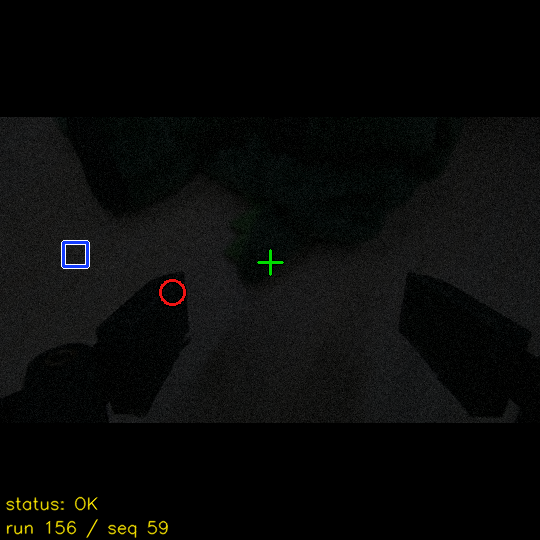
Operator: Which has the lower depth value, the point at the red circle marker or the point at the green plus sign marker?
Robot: The point at the red circle marker.
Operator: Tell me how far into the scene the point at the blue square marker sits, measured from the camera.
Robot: 5.6 inches.
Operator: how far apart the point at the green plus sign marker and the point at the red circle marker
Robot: 2.4 inches.
